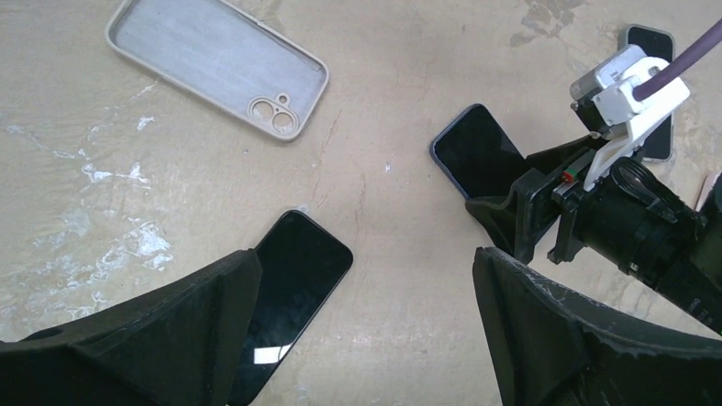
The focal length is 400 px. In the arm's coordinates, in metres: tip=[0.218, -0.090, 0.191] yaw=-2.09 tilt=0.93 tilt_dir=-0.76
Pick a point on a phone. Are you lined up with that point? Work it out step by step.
Phone: pixel (305, 258)
Spot straight below the gripper: (309, 233)
Offset right in the picture ~ -0.002 m
Offset up in the picture ~ -0.021 m
Picture right, in the arm's axes = (cos(yaw), sin(yaw)) = (cos(-2.09), sin(-2.09)) = (-0.496, -0.868)
Picture up, in the arm's axes = (-sin(yaw), cos(yaw)) = (0.868, -0.496)
Move = offset right * picture right + offset up * picture up = -0.002 * (-0.496, -0.868) + (-0.021) * (0.868, -0.496) = (-0.017, 0.012) m
Goal = tip + move = (0.218, -0.090) + (-0.017, 0.012) = (0.201, -0.078) m
Length of the move = sqrt((-0.017)**2 + 0.012**2) = 0.021 m
Lined up (within 0.02 m)? 0.021 >= 0.02, so no
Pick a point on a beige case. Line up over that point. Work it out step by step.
Beige case: pixel (178, 30)
Spot straight below the gripper: (309, 233)
Offset right in the picture ~ -0.101 m
Offset up in the picture ~ 0.153 m
Picture right, in the arm's axes = (cos(yaw), sin(yaw)) = (cos(-2.09), sin(-2.09)) = (-0.496, -0.868)
Picture up, in the arm's axes = (-sin(yaw), cos(yaw)) = (0.868, -0.496)
Move = offset right * picture right + offset up * picture up = -0.101 * (-0.496, -0.868) + 0.153 * (0.868, -0.496) = (0.183, 0.012) m
Goal = tip + move = (0.218, -0.090) + (0.183, 0.012) = (0.401, -0.078) m
Length of the move = sqrt(0.183**2 + 0.012**2) = 0.183 m
Lined up to begin with (within 0.02 m)? 0.183 >= 0.02, so no
